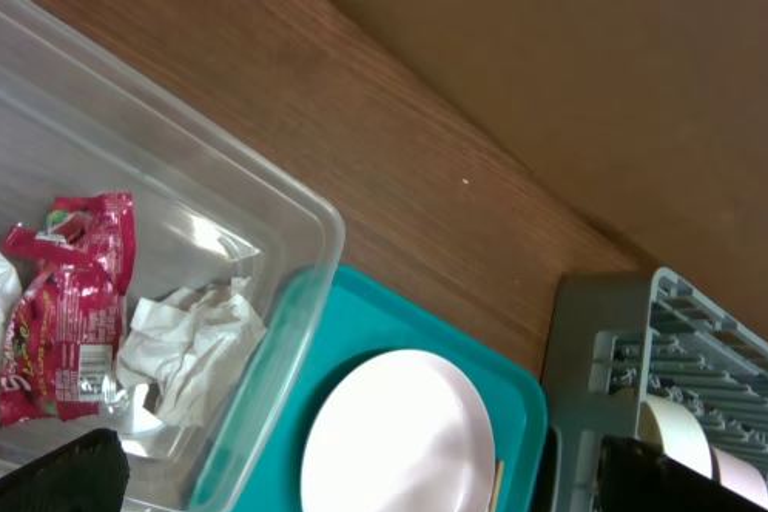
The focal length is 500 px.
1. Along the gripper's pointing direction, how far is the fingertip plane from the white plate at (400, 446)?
around 0.238 meters
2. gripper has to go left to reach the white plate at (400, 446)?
no
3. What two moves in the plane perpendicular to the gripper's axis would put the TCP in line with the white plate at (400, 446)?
right by 0.028 meters; down by 0.232 meters
